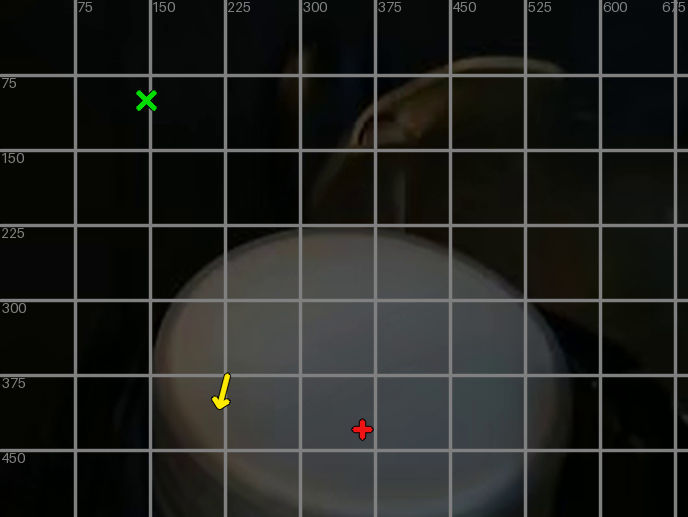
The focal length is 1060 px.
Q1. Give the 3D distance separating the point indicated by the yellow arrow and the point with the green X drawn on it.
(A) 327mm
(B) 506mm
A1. B

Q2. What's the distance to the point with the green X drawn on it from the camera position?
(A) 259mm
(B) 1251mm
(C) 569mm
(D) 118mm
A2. C

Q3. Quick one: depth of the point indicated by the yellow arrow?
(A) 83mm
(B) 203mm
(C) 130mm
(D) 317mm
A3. A

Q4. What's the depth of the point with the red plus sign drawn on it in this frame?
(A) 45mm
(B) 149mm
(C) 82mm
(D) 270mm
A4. C

